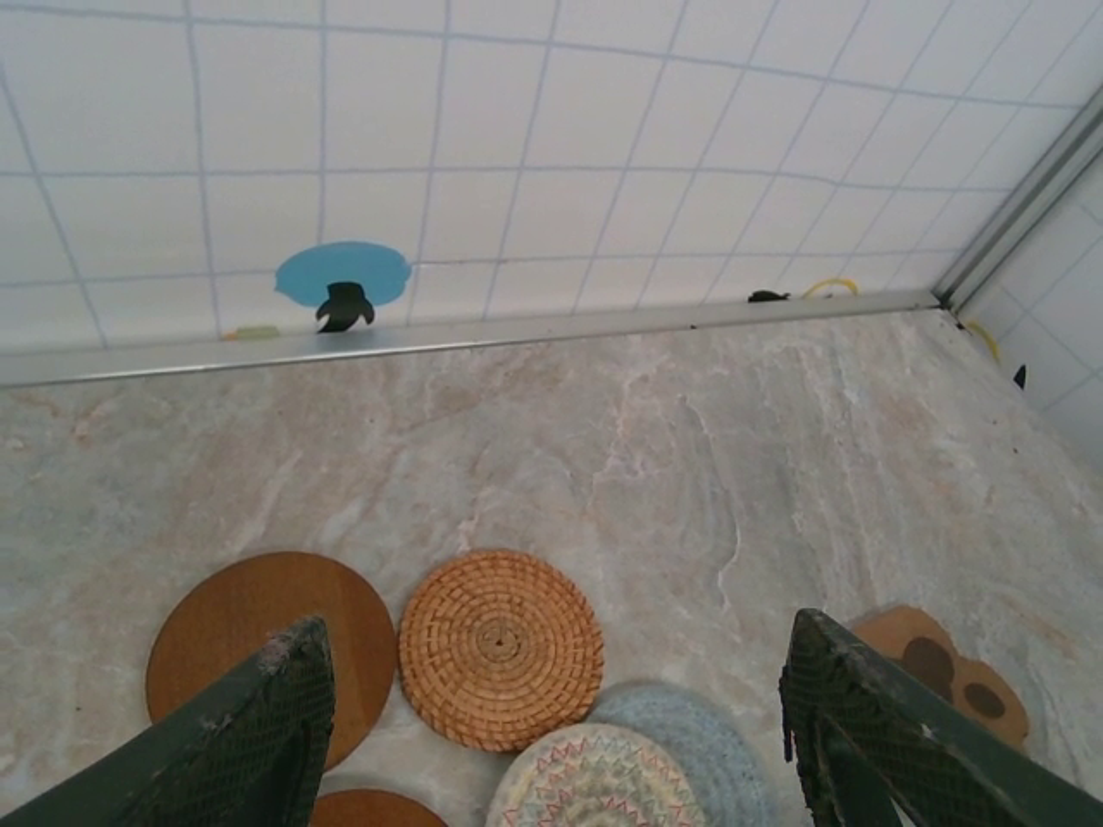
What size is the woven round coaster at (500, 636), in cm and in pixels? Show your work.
Real span ≈ 10.4 cm
Edge pixels: (400, 650), (602, 650)
Apparent span = 602 − 400 = 202 px
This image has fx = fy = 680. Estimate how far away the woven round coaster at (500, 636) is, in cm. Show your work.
Depth = focal length × real span ÷ apparent span = 680 × 10.4 ÷ 202 = 35.0 cm
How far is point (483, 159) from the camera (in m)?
0.431
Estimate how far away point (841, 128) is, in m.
0.513
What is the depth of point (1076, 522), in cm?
51.8
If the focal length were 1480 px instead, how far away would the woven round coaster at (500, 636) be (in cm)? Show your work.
Depth = focal length × real span ÷ apparent span = 1480 × 10.4 ÷ 202 = 76.2 cm
